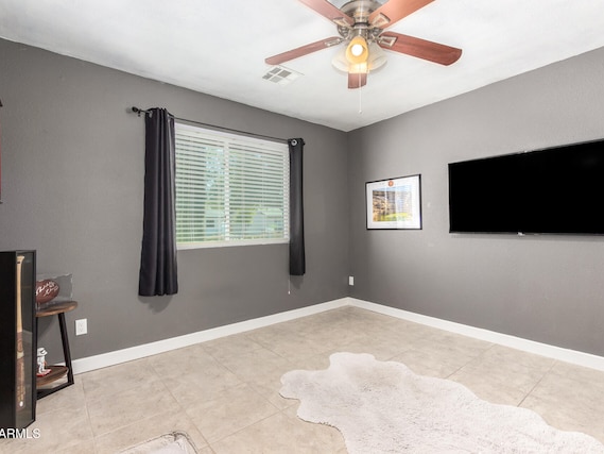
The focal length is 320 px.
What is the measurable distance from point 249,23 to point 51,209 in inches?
84.1

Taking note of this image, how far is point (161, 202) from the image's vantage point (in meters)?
2.99

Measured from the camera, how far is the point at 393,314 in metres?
4.16

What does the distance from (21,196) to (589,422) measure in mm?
4208

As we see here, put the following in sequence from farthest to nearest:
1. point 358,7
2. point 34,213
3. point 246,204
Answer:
point 246,204, point 34,213, point 358,7

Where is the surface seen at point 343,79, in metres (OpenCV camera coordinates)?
(0.41, -1.46, 3.14)

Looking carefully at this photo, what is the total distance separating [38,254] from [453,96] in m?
4.25

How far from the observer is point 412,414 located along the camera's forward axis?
2.01m

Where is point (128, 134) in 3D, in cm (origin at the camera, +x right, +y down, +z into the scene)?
(-160, -85, 294)

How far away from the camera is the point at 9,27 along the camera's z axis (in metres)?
2.30

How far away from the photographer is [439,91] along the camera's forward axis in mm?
3411

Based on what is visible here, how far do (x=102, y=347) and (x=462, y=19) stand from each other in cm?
384

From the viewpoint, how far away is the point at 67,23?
2271 millimetres

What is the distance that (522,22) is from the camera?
7.37 feet

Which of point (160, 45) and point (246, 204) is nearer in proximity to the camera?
point (160, 45)

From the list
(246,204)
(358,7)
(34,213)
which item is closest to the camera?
(358,7)

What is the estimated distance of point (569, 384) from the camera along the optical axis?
2.37 metres

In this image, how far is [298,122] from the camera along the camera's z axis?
427 centimetres

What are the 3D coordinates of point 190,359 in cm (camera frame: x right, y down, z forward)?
(-102, 121, 290)

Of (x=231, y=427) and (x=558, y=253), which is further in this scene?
(x=558, y=253)

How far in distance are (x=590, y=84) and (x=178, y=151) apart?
3.75 m

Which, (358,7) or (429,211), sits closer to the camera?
(358,7)

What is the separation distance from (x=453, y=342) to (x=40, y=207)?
12.9ft
